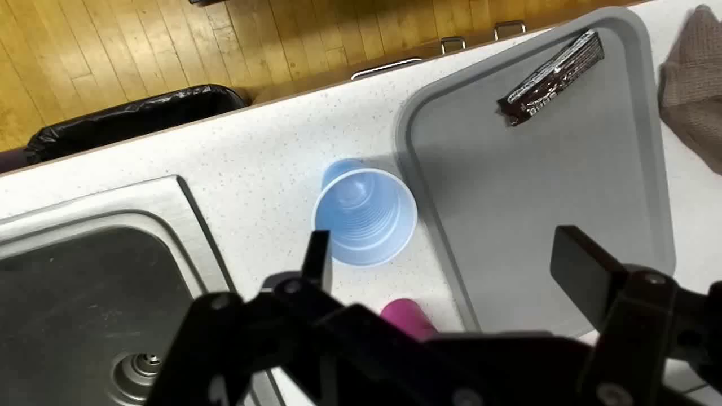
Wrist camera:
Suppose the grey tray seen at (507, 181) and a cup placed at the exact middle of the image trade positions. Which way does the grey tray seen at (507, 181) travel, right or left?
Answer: Left.
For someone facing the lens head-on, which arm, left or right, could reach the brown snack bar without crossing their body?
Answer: Left.
